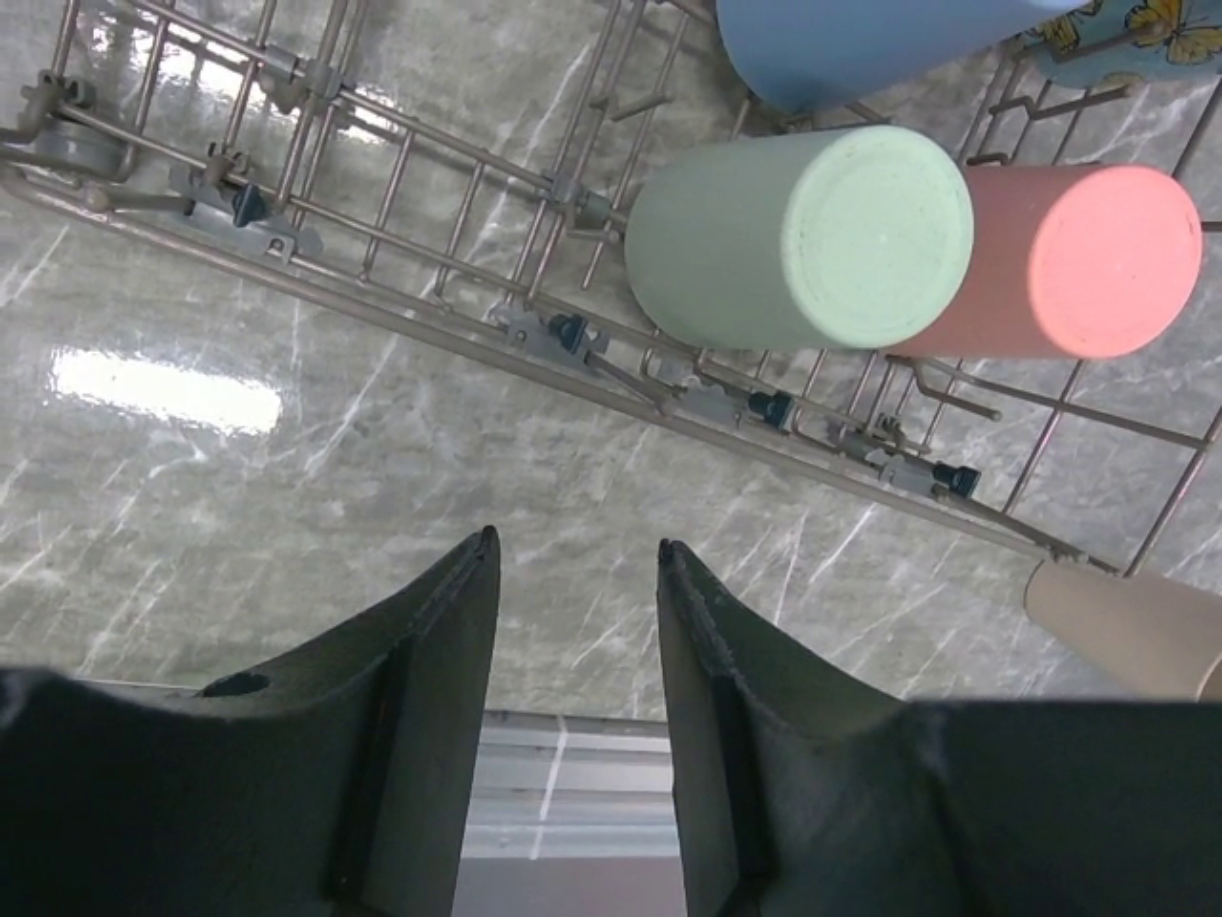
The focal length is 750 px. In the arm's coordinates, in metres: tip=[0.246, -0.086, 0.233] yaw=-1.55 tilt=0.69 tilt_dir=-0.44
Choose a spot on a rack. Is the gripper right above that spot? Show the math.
Rack: at (575, 344)
Going straight down, the gripper lands at: (438, 376)
Error right in the image ≈ 0.031 m
Error up in the image ≈ 0.028 m
Image right, in the arm's axes = (cos(yaw), sin(yaw)) = (cos(-1.55), sin(-1.55)) = (0.021, -1.000)
Image up, in the arm's axes = (-sin(yaw), cos(yaw)) = (1.000, 0.021)
Move = error right × image right + error up × image up = 0.031 × (0.021, -1.000) + 0.028 × (1.000, 0.021) = (0.029, -0.030) m
Goal = tip + move = (0.246, -0.086) + (0.029, -0.030) = (0.275, -0.116) m
Length of the move = √(0.029² + (-0.030)²) = 0.042 m
Lined up (within 0.02 m)? 0.042 ≥ 0.02, so no
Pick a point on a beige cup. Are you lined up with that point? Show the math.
Beige cup: at (1137, 633)
Going straight down, the gripper lands at: (438, 376)
Error right in the image ≈ 0.390 m
Error up in the image ≈ -0.159 m
Image right, in the arm's axes = (cos(yaw), sin(yaw)) = (cos(-1.55), sin(-1.55)) = (0.021, -1.000)
Image up, in the arm's axes = (-sin(yaw), cos(yaw)) = (1.000, 0.021)
Move = error right × image right + error up × image up = 0.390 × (0.021, -1.000) + (-0.159) × (1.000, 0.021) = (-0.151, -0.393) m
Goal = tip + move = (0.246, -0.086) + (-0.151, -0.393) = (0.095, -0.479) m
Length of the move = √((-0.151)² + (-0.393)²) = 0.421 m
Lined up (within 0.02 m)? 0.421 ≥ 0.02, so no
